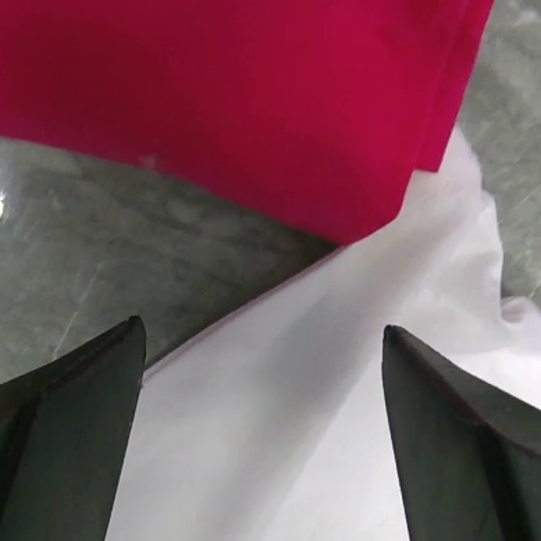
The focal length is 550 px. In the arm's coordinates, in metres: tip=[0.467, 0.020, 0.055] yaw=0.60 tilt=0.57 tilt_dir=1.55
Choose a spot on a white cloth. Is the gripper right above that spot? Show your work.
White cloth: at (259, 490)
Going straight down, the gripper lands at: (225, 277)
Offset right in the image ≈ 0.013 m
Offset up in the image ≈ -0.106 m
Image right, in the arm's axes = (cos(yaw), sin(yaw)) = (cos(0.60), sin(0.60)) = (0.825, 0.565)
Image up, in the arm's axes = (-sin(yaw), cos(yaw)) = (-0.565, 0.825)
Move = offset right × image right + offset up × image up = 0.013 × (0.825, 0.565) + (-0.106) × (-0.565, 0.825) = (0.071, -0.080) m
New position = tip + move = (0.467, 0.020) + (0.071, -0.080) = (0.538, -0.060) m
Distance to move = √(0.071² + (-0.080)²) = 0.107 m
Lined up (within 0.02 m)? 0.107 ≥ 0.02, so no
